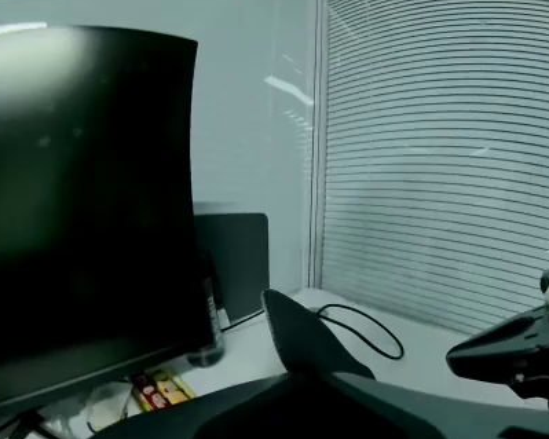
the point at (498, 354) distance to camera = 78 millimetres
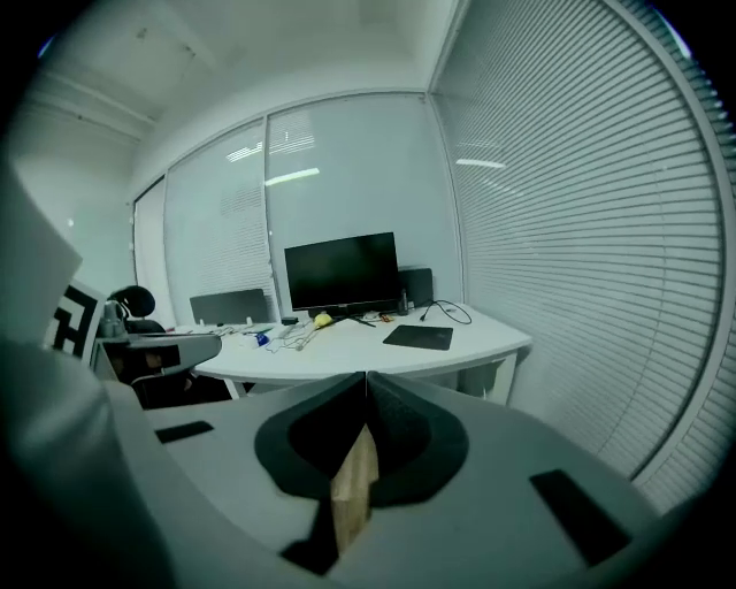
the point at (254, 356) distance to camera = 623 millimetres
